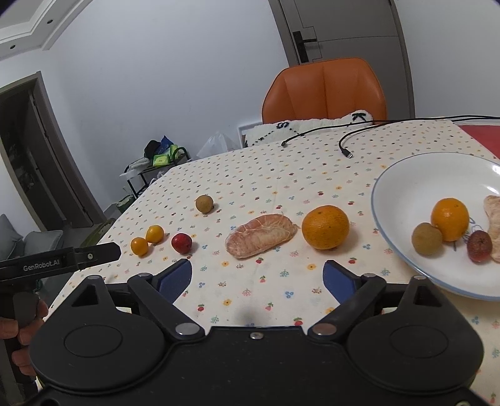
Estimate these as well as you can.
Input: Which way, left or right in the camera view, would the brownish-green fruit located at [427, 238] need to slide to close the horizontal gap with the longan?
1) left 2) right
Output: 1)
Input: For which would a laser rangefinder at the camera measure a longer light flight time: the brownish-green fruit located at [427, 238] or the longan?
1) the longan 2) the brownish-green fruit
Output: 1)
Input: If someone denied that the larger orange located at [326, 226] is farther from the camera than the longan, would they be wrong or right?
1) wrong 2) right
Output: 2)
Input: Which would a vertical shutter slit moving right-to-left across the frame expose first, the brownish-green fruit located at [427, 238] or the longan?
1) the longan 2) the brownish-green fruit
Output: 2)
